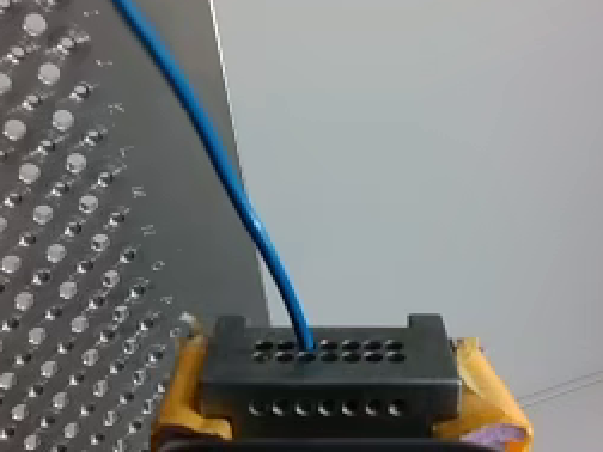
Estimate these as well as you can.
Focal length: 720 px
Quick check: how far is point (116, 240) from the black connector block at pixel (329, 369)? Reply in plain English.
Around 250 millimeters, point to point.
Work out how far the black connector block at pixel (329, 369) is from the camera's viewpoint. Reply in plain English.
I'd say 112 millimeters.
i need the depth for point (94, 223)
Reply in plain English.
Roughly 337 millimeters from the viewpoint.
Please tell me whether point (364, 34) or point (116, 240) is farther from the camera. Reply in plain English.
Point (364, 34) is the farther one.
What's the depth of point (525, 383) in this frame? Reply in plain English.
1412 millimeters from the camera.
Check whether point (147, 259) lies at a greater depth than point (467, 209). Reply YES or NO.
NO
Could you estimate how far point (331, 221) is from the camera? Reply in plain English.
Somewhere near 1118 millimeters.
Determine the distance from point (94, 223) to point (467, 209). Reply in plain English.
Around 942 millimeters.
